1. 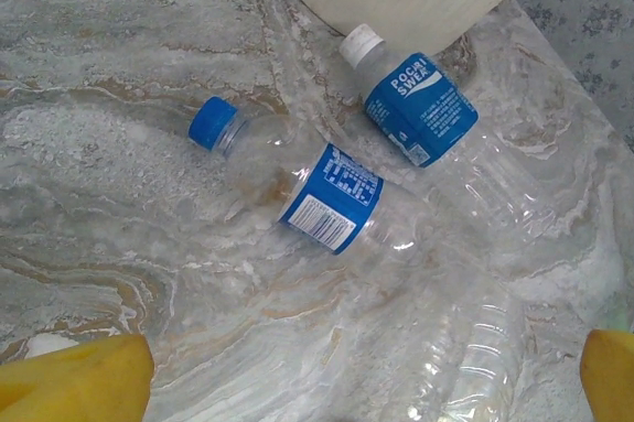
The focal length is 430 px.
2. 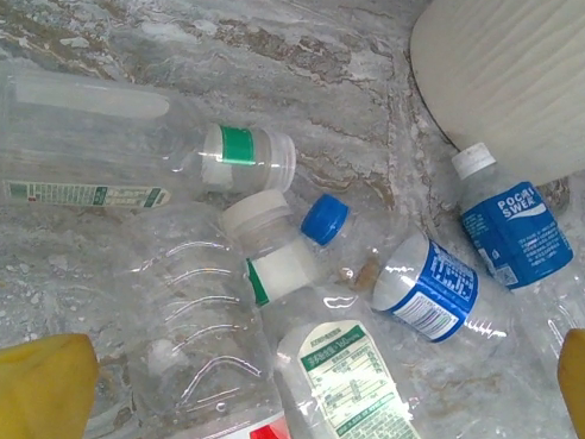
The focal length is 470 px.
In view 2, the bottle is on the left.
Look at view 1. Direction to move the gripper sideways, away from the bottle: left.
